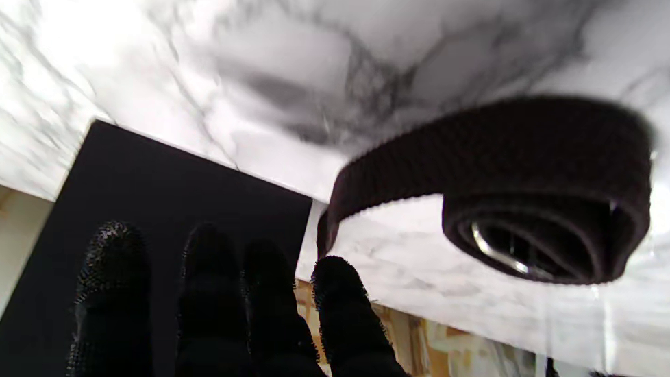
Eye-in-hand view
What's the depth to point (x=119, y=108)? Approximately 7.5 inches.
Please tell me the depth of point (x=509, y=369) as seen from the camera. Approximately 52.9 inches.
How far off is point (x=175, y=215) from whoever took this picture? Approximately 8.2 inches.
